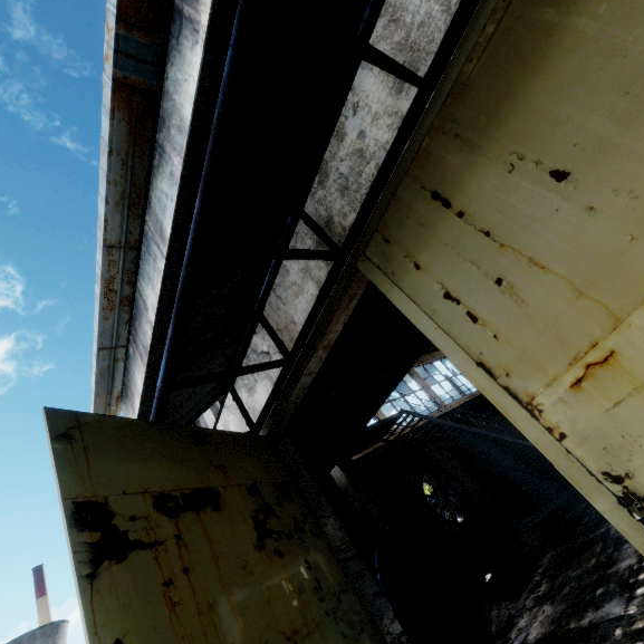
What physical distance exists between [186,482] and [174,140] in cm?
565

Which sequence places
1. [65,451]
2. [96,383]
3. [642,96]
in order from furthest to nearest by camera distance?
1. [96,383]
2. [65,451]
3. [642,96]

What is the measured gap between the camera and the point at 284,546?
3413 millimetres

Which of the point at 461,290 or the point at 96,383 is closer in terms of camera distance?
the point at 461,290

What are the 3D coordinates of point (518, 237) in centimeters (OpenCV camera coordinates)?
(125, -54, 222)

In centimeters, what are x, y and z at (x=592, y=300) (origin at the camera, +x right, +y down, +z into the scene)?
(153, -12, 196)

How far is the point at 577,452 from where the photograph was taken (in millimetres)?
2085

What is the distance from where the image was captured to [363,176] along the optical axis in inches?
125

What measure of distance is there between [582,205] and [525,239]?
332 millimetres

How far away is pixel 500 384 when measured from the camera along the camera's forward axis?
239 centimetres

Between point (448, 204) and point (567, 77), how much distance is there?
0.92 meters

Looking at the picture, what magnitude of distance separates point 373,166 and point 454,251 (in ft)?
3.63

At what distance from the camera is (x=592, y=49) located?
6.11ft

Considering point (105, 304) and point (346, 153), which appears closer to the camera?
point (346, 153)

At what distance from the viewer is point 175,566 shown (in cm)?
236

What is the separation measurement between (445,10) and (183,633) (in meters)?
4.32

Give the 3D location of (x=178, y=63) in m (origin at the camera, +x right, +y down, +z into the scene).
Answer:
(-2.28, -4.13, 5.81)

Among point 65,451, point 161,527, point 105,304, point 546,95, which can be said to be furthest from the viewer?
point 105,304

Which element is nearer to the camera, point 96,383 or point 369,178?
point 369,178

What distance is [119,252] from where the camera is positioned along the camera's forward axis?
320 inches

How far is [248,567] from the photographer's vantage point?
2856mm

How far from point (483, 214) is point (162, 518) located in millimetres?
3059

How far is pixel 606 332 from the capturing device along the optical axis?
1.93 m
